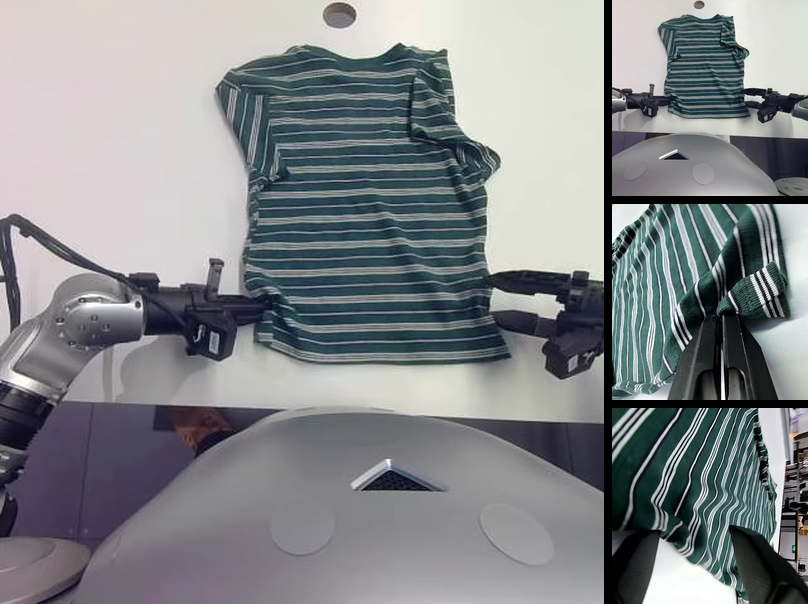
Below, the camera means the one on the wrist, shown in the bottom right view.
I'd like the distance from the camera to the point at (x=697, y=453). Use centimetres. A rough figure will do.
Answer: Around 13cm.
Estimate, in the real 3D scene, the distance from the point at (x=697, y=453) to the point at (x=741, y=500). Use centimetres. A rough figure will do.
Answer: They're about 13cm apart.
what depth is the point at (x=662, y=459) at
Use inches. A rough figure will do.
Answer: Looks like 4in.
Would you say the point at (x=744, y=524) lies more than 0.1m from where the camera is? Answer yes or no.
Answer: yes
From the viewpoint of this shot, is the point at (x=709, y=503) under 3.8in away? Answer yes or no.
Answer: no
